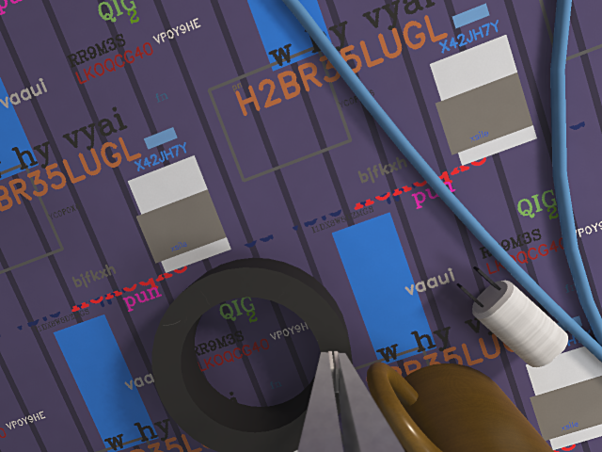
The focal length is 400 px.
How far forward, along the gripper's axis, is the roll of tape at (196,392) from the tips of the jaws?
6.0 centimeters
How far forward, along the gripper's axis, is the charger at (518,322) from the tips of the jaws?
5.1 centimeters
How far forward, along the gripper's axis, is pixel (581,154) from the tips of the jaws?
7.0 centimeters
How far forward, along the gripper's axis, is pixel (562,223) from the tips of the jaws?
6.6 centimeters
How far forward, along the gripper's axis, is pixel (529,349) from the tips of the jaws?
5.2 centimeters
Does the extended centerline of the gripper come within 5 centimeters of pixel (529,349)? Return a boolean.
False
